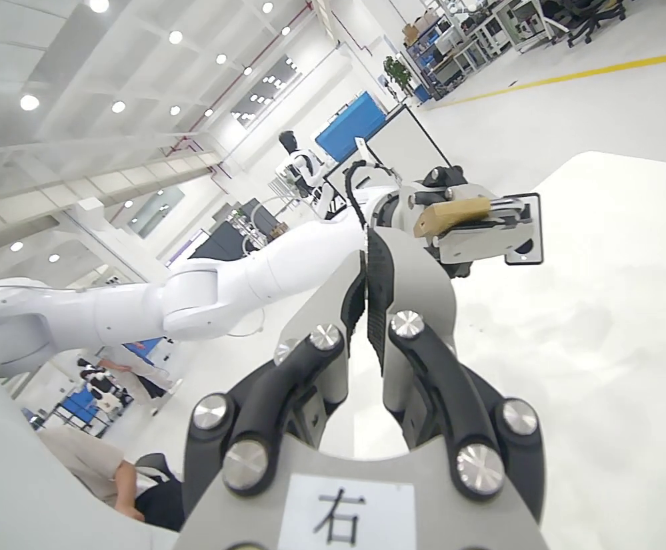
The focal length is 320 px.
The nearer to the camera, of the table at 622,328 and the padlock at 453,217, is the padlock.
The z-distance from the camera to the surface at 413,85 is 596 centimetres.
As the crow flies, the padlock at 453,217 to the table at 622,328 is 23 centimetres.
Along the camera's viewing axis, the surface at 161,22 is 419 centimetres out.
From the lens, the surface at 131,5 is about 355 centimetres away.
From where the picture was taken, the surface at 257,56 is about 602 centimetres away.
